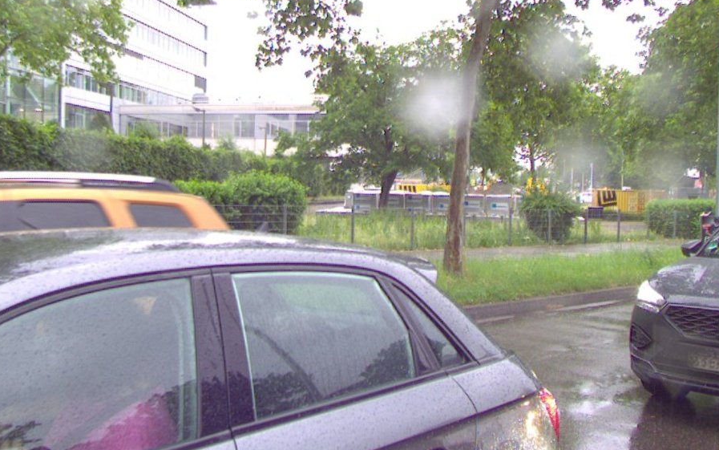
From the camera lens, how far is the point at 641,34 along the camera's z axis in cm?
2481

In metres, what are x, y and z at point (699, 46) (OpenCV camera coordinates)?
(10.09, -5.15, 24.33)

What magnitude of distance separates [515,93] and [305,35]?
438cm

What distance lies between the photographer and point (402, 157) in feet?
110

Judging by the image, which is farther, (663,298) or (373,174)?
(373,174)

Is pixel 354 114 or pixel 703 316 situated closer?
pixel 703 316

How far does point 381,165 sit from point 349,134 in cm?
499

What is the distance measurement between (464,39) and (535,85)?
2.20 meters

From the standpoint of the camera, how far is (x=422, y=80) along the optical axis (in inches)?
1451

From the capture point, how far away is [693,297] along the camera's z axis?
19.0ft

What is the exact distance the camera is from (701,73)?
23635 millimetres

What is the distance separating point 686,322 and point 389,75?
28133mm

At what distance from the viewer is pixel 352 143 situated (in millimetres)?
38057

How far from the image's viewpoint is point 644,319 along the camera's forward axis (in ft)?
19.8

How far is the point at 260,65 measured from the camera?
1418 centimetres

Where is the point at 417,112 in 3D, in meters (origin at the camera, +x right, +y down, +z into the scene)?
(2.46, -4.65, 34.22)

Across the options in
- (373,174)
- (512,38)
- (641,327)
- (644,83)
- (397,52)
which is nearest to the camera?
(641,327)

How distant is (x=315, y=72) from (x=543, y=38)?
587 centimetres

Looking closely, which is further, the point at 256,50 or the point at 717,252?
the point at 256,50

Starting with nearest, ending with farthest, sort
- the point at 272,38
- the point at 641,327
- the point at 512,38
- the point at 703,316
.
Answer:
the point at 703,316 < the point at 641,327 < the point at 272,38 < the point at 512,38

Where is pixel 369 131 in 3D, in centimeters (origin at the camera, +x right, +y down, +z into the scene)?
(38, -384, 3404)

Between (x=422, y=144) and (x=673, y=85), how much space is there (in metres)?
10.3

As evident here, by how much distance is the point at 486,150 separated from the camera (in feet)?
111
